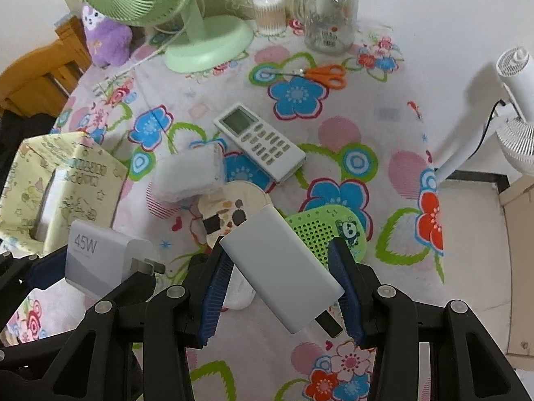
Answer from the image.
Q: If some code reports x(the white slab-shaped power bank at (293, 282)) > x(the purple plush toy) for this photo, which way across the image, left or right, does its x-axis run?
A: right
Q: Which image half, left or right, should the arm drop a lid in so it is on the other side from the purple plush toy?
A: right
